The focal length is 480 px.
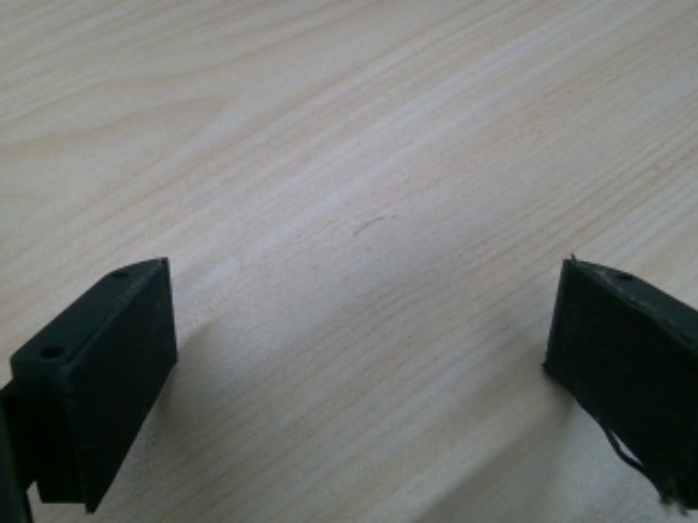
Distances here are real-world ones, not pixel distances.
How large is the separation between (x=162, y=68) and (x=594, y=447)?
0.499 ft

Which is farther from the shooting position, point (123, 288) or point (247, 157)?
point (247, 157)

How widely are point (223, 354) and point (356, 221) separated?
1.81 inches

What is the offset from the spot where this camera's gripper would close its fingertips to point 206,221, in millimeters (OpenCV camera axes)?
(-39, -18, 4)

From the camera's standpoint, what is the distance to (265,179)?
0.410 feet

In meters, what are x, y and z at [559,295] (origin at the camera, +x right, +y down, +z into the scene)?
(0.039, 0.006, 0.090)

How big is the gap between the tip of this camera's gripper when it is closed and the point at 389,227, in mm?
19

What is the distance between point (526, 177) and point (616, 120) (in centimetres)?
3.6

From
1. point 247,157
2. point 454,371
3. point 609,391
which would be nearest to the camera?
point 609,391

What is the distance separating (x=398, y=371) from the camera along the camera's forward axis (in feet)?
0.338

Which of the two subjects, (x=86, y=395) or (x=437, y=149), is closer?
(x=86, y=395)

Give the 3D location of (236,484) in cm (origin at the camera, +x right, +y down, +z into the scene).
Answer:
(-2.2, 4.4, 9.1)

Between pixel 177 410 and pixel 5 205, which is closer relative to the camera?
pixel 177 410

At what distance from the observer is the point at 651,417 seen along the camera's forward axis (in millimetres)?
71

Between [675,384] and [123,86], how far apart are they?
0.497 ft

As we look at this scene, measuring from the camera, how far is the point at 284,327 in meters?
0.106

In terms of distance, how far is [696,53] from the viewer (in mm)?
155

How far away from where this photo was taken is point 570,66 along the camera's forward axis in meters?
0.150

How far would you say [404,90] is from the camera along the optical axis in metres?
0.142

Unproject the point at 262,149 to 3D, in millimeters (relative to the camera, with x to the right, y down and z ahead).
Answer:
(-24, -31, 130)

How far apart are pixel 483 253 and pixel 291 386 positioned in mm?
56

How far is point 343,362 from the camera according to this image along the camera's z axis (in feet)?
0.340

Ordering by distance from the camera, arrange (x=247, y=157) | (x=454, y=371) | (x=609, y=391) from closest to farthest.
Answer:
(x=609, y=391)
(x=454, y=371)
(x=247, y=157)

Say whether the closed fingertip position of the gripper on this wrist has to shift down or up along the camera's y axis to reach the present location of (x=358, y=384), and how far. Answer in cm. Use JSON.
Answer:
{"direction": "down", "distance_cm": 1.9}

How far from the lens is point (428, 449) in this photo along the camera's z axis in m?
0.096

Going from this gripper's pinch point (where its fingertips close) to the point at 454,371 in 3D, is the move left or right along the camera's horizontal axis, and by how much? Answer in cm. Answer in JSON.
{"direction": "right", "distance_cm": 2.0}

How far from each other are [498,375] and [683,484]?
0.131 ft
